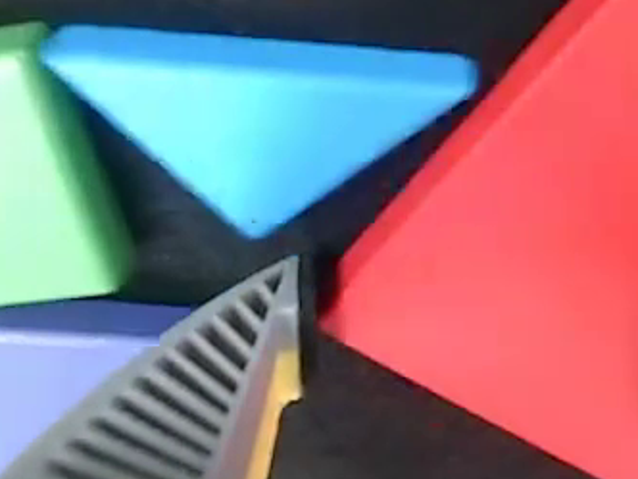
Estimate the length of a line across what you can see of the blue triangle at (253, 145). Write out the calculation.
Real size ~ 2.7 cm
Opposite edges: (247, 237), (262, 40)
Size in pixels = sqrt((262 - 247)**2 + (237 - 40)**2) = 198 px
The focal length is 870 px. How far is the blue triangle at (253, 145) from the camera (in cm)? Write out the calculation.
Depth = focal length * real size / size in pixels = 870 * 2.7 / 198 = 11.9 cm
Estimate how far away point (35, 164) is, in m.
0.108
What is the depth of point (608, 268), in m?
0.121
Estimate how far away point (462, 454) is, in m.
0.148
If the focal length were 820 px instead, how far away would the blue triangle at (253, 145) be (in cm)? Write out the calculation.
Depth = focal length * real size / size in pixels = 820 * 2.7 / 198 = 11.2 cm
